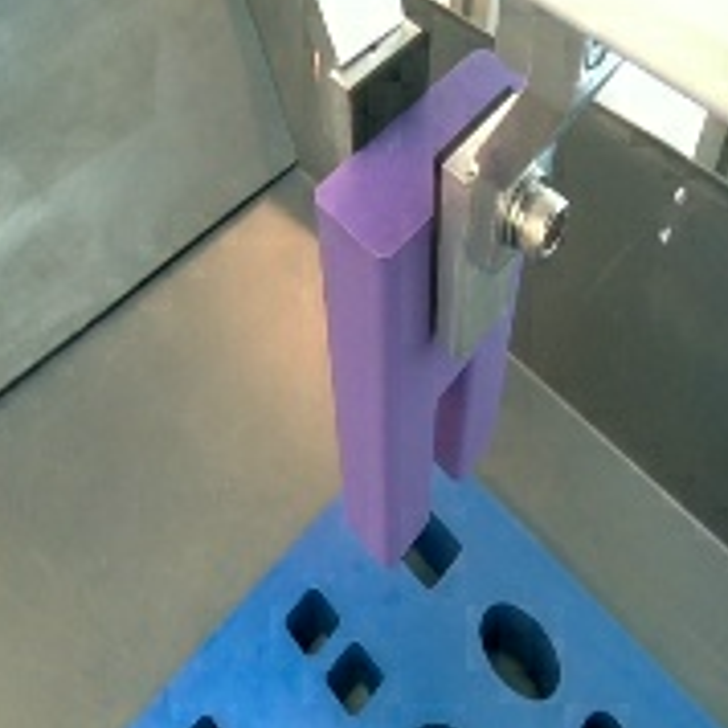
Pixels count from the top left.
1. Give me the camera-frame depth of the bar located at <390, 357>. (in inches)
5.5
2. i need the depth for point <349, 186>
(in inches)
5.1
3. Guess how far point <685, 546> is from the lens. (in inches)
15.8
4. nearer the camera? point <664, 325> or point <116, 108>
point <664, 325>
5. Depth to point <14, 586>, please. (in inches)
16.0
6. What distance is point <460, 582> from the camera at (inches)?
13.5
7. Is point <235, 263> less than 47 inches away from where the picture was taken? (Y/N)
Y
